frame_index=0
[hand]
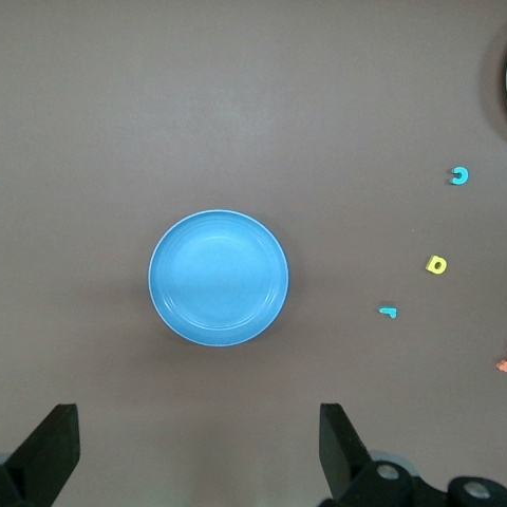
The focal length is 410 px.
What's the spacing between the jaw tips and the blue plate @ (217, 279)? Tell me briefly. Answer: Something like 435 millimeters.
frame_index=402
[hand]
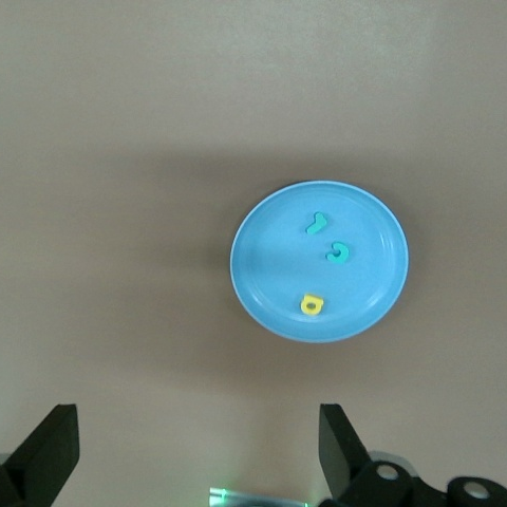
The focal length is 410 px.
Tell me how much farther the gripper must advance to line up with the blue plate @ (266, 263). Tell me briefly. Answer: Around 323 millimeters to go.
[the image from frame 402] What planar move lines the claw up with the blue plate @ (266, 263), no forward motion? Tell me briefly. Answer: 57 millimeters right and 28 millimeters up to line up with the blue plate @ (266, 263).
